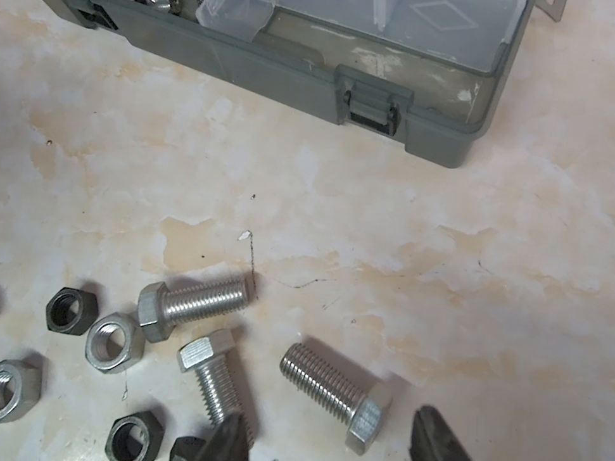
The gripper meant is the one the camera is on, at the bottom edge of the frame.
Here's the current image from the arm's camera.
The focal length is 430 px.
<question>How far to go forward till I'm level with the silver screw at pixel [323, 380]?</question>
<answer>~7.1 cm</answer>
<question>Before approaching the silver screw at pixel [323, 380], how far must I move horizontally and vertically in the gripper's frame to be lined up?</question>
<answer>left: 0.1 cm and down: 6.8 cm</answer>
